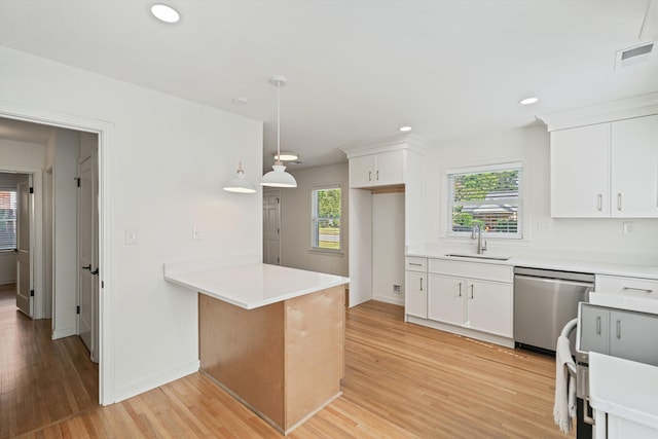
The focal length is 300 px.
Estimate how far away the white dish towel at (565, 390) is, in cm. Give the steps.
Edges: (564, 336), (564, 433)
True size ≈ 35.6 cm
Size in the image = 433 − 336 = 97 px
Distance from the camera = focal length × true size / size in the image = 300 × 35.6 / 97 = 110.1 cm
